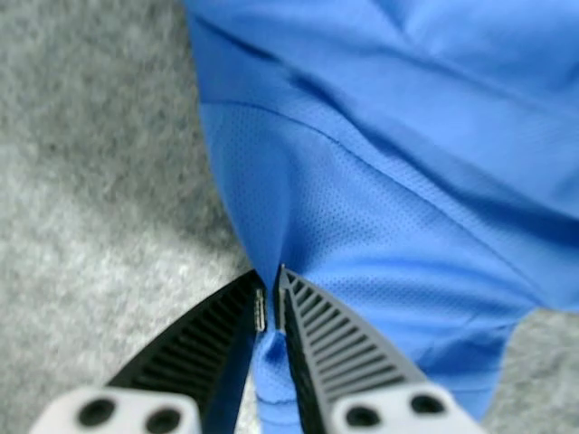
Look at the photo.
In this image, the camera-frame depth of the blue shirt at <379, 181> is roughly twelve centimetres.
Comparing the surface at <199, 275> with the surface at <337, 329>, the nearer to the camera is the surface at <337, 329>.
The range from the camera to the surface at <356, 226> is twelve centimetres.
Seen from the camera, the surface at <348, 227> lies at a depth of twelve centimetres.
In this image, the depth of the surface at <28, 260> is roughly thirteen centimetres.
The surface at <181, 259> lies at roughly thirteen centimetres from the camera.
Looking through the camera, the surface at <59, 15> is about eleven centimetres away.
